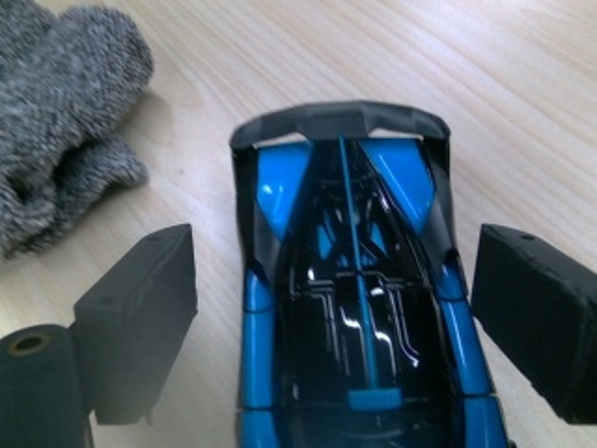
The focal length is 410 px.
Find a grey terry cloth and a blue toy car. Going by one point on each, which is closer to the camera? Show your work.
Grey terry cloth: pixel (27, 79), depth ≈ 13.4 cm
Blue toy car: pixel (364, 376), depth ≈ 9.0 cm
Comparison: 9.0 < 13.4
Closer: blue toy car
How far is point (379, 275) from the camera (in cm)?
10.1
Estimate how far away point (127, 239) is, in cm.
14.7
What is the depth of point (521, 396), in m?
0.12
